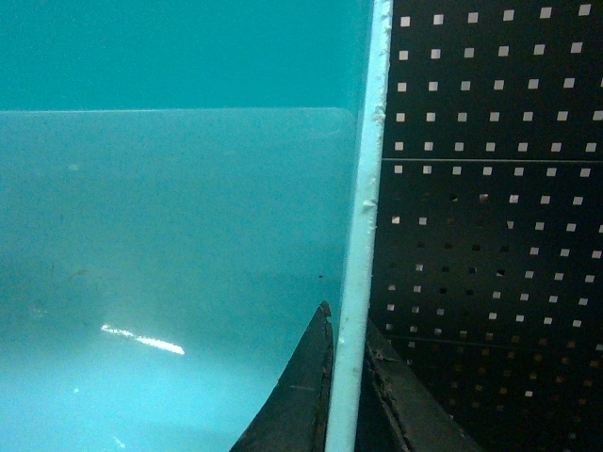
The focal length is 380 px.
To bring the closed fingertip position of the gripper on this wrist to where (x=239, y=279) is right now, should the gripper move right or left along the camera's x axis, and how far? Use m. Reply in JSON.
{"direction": "left", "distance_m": 0.040}

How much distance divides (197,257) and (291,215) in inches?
1.88

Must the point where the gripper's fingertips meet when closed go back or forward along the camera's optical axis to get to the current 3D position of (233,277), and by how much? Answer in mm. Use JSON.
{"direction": "forward", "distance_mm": 69}

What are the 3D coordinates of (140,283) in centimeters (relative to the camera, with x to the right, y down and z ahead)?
(-7.7, 2.3, 17.5)

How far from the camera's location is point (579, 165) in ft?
1.545

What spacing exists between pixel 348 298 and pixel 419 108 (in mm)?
451

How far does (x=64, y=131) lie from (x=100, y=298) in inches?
3.58

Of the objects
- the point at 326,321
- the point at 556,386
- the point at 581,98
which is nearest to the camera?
the point at 326,321

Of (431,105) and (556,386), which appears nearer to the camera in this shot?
(431,105)

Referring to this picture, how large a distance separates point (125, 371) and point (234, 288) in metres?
0.060

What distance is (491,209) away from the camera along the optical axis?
0.512 meters

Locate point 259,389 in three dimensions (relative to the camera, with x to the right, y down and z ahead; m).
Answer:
(-0.020, 0.065, 0.158)

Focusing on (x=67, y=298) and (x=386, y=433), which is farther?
(x=67, y=298)

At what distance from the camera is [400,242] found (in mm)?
558

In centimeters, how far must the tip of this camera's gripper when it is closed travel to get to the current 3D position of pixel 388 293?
51.2

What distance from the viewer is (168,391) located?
16.1 centimetres

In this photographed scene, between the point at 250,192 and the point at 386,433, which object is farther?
the point at 250,192

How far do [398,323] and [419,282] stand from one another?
8.2cm

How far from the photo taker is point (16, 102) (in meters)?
0.198

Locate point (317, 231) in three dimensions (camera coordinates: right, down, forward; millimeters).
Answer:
(4, -1, 171)

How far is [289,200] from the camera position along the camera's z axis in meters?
0.175

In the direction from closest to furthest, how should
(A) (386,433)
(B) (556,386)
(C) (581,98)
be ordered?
(A) (386,433)
(C) (581,98)
(B) (556,386)

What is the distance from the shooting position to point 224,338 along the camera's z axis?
0.164 m

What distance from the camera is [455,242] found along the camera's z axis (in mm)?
540

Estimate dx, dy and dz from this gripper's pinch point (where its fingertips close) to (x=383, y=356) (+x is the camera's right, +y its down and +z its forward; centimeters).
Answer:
(0.7, 0.3, -2.2)

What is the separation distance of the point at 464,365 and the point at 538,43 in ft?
1.548

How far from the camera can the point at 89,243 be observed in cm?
18.2
